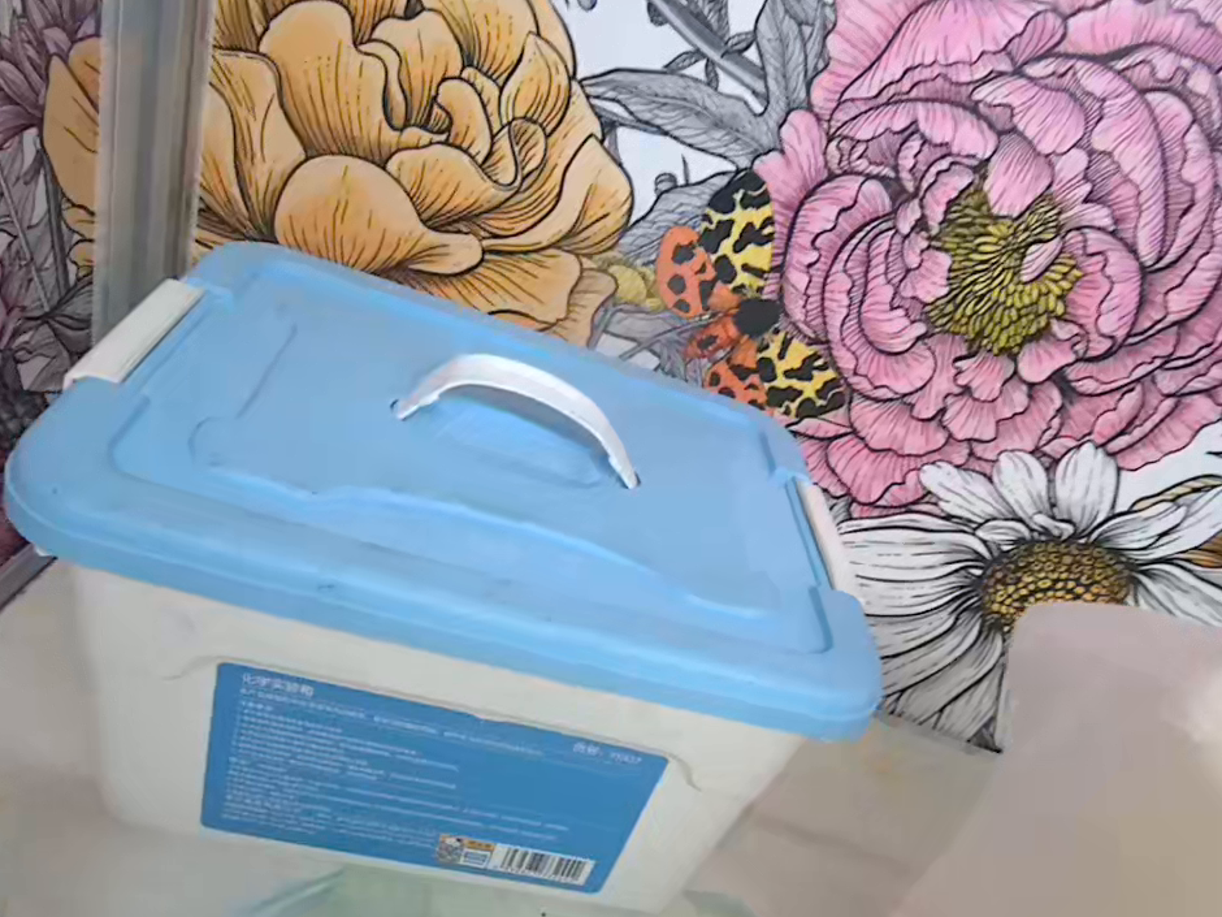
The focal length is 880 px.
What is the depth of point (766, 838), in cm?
51.7
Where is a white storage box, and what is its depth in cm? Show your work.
Pixel: (472, 622)
Endpoints: (8, 501), (873, 649)
Apparent size = √((873 - 8)² + (649 - 501)²) = 878 px
Physical size ≈ 31.0 cm
Depth = focal length · physical size / apparent size = 880 · 31.0 / 878 = 31.1 cm
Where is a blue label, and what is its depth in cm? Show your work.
Pixel: (342, 768)
Endpoints: (210, 743), (631, 830)
Apparent size = √((631 - 210)² + (830 - 743)²) = 430 px
Physical size ≈ 17.7 cm
Depth = focal length · physical size / apparent size = 880 · 17.7 / 430 = 36.2 cm
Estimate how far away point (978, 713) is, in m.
0.69
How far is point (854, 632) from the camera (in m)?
0.38
